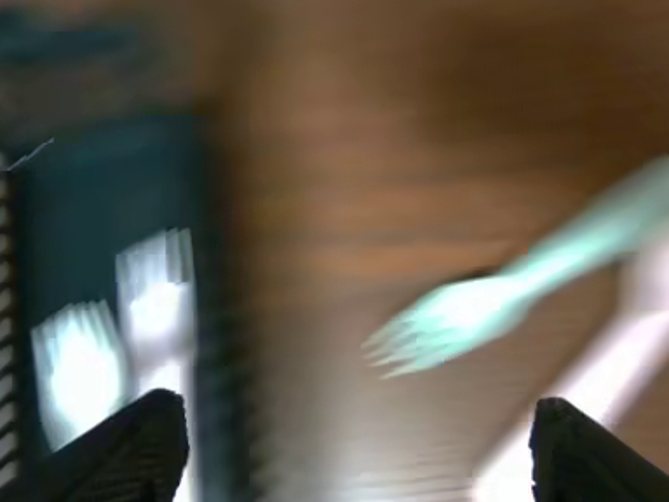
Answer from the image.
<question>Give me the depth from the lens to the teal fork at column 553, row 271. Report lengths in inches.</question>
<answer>Around 9.5 inches.</answer>
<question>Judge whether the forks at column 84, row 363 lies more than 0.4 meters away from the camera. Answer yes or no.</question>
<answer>No.</answer>
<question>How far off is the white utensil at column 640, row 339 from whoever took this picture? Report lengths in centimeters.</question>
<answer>Around 23.6 centimeters.</answer>
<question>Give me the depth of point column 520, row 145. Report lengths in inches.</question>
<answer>Around 9.7 inches.</answer>
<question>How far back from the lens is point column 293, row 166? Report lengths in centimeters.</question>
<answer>Around 26.2 centimeters.</answer>
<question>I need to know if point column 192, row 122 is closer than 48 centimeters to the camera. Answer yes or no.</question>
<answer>Yes.</answer>
